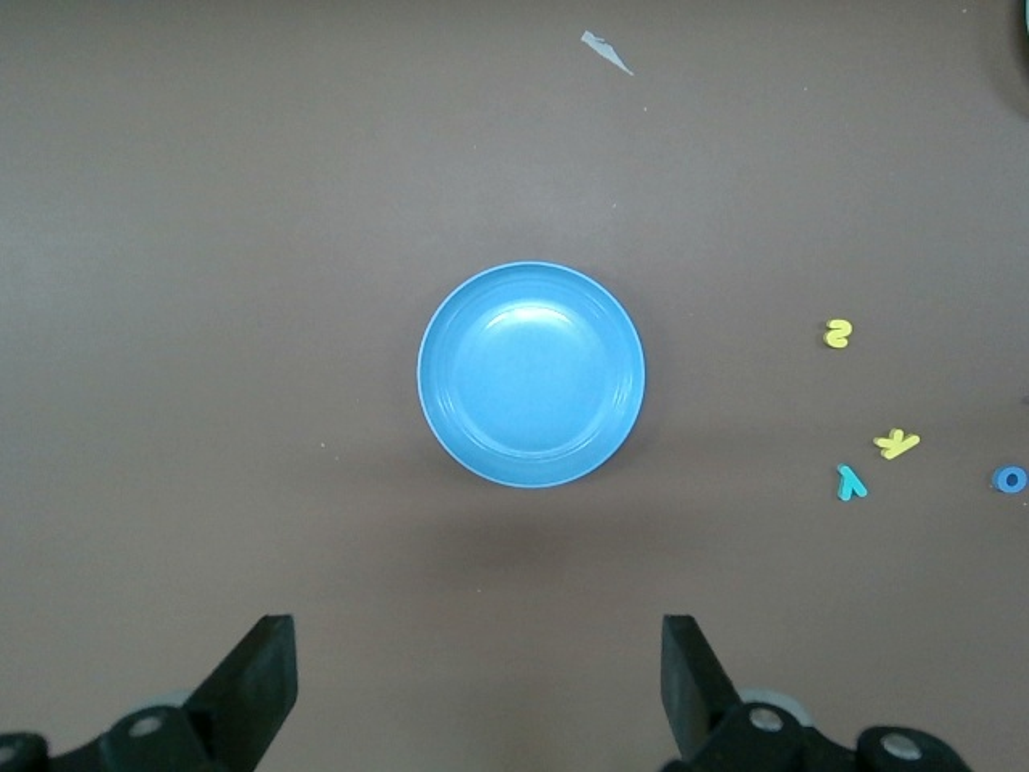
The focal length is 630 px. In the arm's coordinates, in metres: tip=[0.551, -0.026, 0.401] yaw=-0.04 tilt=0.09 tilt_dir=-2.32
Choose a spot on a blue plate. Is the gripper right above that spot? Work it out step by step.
Blue plate: pixel (531, 373)
Going straight down, the gripper lands at: (535, 391)
Error right in the picture: about -0.003 m
Error up in the picture: about 0.016 m
Picture right, in the arm's axes = (cos(yaw), sin(yaw)) = (cos(-0.04), sin(-0.04)) = (0.999, -0.040)
Picture up, in the arm's axes = (-sin(yaw), cos(yaw)) = (0.040, 0.999)
Move = error right * picture right + error up * picture up = -0.003 * (0.999, -0.040) + 0.016 * (0.040, 0.999) = (-0.002, 0.016) m
Target = tip + move = (0.551, -0.026) + (-0.002, 0.016) = (0.549, -0.010) m
Length of the move = sqrt((-0.002)^2 + 0.016^2) = 0.016 m
Lined up (within 0.02 m)? 0.016 < 0.02, so yes
